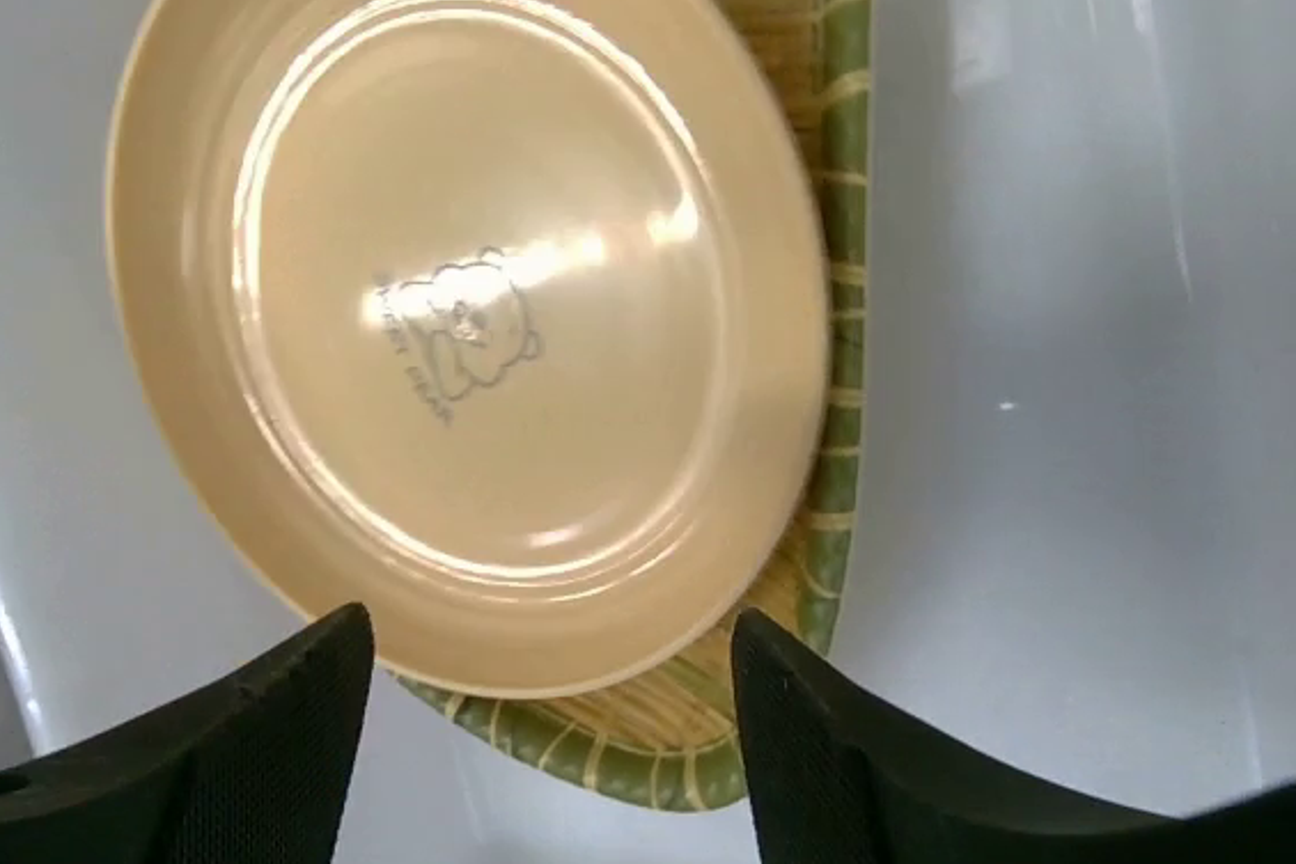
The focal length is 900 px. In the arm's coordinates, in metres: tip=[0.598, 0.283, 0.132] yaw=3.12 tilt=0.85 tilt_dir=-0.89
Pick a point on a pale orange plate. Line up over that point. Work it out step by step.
Pale orange plate: pixel (475, 333)
Where the gripper would land: (727, 536)
Error right in the picture: about -0.076 m
Error up in the picture: about 0.040 m
Picture right, in the arm's axes = (cos(yaw), sin(yaw)) = (cos(3.12), sin(3.12)) = (-1.000, 0.022)
Picture up, in the arm's axes = (-sin(yaw), cos(yaw)) = (-0.022, -1.000)
Move = error right * picture right + error up * picture up = -0.076 * (-1.000, 0.022) + 0.040 * (-0.022, -1.000) = (0.075, -0.042) m
Target = tip + move = (0.598, 0.283) + (0.075, -0.042) = (0.673, 0.241) m
Distance to move = sqrt(0.075^2 + (-0.042)^2) = 0.086 m
Lined up before moving (within 0.02 m)? 0.086 >= 0.02, so no
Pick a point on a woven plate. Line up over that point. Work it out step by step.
Woven plate: pixel (806, 560)
Where the gripper would land: (727, 536)
Error right in the picture: about 0.016 m
Error up in the picture: about -0.004 m
Picture right, in the arm's axes = (cos(yaw), sin(yaw)) = (cos(3.12), sin(3.12)) = (-1.000, 0.022)
Picture up, in the arm's axes = (-sin(yaw), cos(yaw)) = (-0.022, -1.000)
Move = error right * picture right + error up * picture up = 0.016 * (-1.000, 0.022) + (-0.004) * (-0.022, -1.000) = (-0.016, 0.004) m
Target = tip + move = (0.598, 0.283) + (-0.016, 0.004) = (0.582, 0.287) m
Distance to move = sqrt((-0.016)^2 + 0.004^2) = 0.016 m
Lined up before moving (within 0.02 m)? 0.016 < 0.02, so yes
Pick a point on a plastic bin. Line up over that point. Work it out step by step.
Plastic bin: pixel (1070, 422)
Where the gripper would land: (727, 536)
Error right in the picture: about 0.057 m
Error up in the picture: about 0.025 m
Picture right, in the arm's axes = (cos(yaw), sin(yaw)) = (cos(3.12), sin(3.12)) = (-1.000, 0.022)
Picture up, in the arm's axes = (-sin(yaw), cos(yaw)) = (-0.022, -1.000)
Move = error right * picture right + error up * picture up = 0.057 * (-1.000, 0.022) + 0.025 * (-0.022, -1.000) = (-0.058, -0.024) m
Target = tip + move = (0.598, 0.283) + (-0.058, -0.024) = (0.540, 0.259) m
Distance to move = sqrt((-0.058)^2 + (-0.024)^2) = 0.063 m
Lined up before moving (within 0.02 m)? 0.063 >= 0.02, so no
